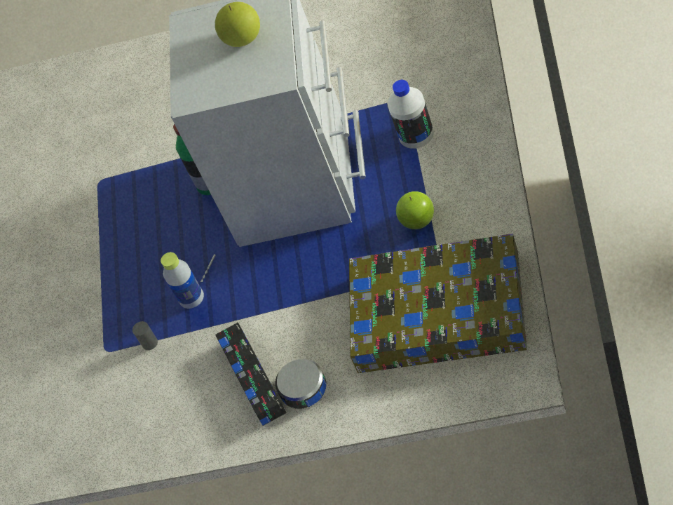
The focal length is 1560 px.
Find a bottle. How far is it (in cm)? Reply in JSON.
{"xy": [410, 116], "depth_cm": 289.5}
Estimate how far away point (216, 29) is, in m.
2.664
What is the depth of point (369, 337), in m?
2.679
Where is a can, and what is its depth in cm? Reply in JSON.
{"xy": [301, 384], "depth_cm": 268.6}
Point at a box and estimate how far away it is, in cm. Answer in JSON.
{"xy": [250, 374], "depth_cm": 272.1}
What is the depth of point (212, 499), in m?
3.577
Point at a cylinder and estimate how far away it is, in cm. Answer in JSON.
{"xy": [144, 335], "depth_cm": 281.6}
